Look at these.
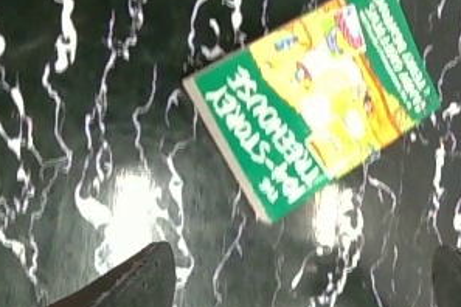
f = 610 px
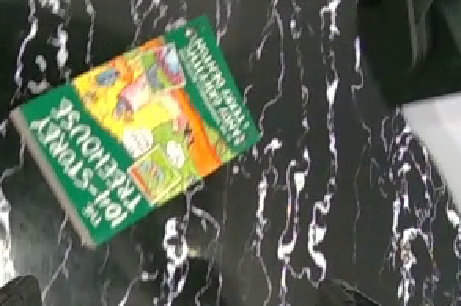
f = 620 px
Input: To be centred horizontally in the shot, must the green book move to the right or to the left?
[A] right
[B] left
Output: A
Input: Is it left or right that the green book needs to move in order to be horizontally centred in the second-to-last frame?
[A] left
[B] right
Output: A
